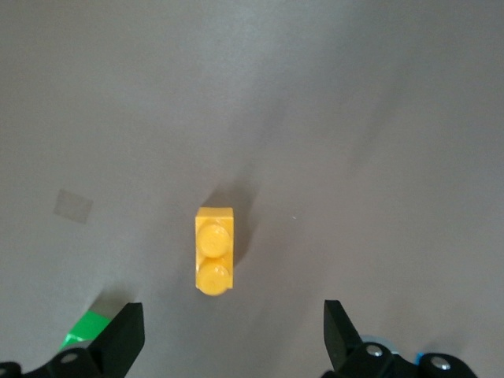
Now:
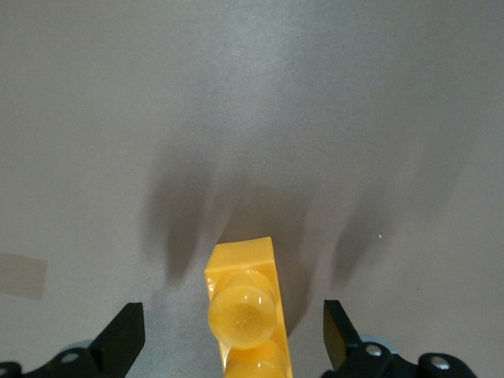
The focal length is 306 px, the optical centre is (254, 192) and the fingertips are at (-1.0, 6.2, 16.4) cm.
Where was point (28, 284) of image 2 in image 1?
[78, 213]
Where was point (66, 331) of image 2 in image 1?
[99, 248]
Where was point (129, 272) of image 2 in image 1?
[144, 217]
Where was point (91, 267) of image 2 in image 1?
[121, 210]
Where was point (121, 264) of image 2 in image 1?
[140, 211]
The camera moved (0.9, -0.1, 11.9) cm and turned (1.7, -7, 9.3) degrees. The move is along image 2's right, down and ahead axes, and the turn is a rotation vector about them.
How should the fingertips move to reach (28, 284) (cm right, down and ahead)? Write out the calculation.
Match in image 1: (78, 213)
Lens distortion: small
Corrected for the turn = (78, 213) rotated by (-1.7, 7, -9.3) degrees = (130, 244)
Disparity in x = 130 - 28 = 102 px
Pixels from centre = 130 - 254 = -124 px
Depth = (focal length · move right - pixels from centre · move ahead) / disparity = (306 · 0.9 - (-124) · 11.9) / 102 = (275.4 - (-1475.6)) / 102 = 1751 / 102 = 17.2 cm
Right of the camera ≈ -12.8 cm
Down from the camera ≈ 5.3 cm
From the fingertips = (right, down, depth) - fingertips = (-12.8, 5.3, 17.2) - (-1.0, 6.2, 16.4) = (-11.8, -0.9, 0.8) cm
Between the fingers? no
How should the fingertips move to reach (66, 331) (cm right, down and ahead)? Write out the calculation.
Match in image 1: (99, 248)
Lens distortion: small
Corrected for the turn = (99, 248) rotated by (-1.7, 7, -9.3) degrees = (154, 275)
Disparity in x = 154 - 66 = 88 px
Pixels from centre = 154 - 254 = -100 px
Depth = (focal length · move right - pixels from centre · move ahead) / disparity = (306 · 0.9 - (-100) · 11.9) / 88 = (275.4 - (-1190)) / 88 = 1465.4 / 88 = 16.7 cm
Right of the camera = (x - centre x) · depth / focal length = (66 - 254) · 16.7 / 306 = -10.3 cm
Down from the camera = (y - centre y) · depth / focal length = (331 - 192) · 16.7 / 306 = 7.6 cm
From the fingertips = (right, down, depth) - fingertips = (-10.3, 7.6, 16.7) - (-1.0, 6.2, 16.4) = (-9.3, 1.4, 0.3) cm
Between the fingers? no
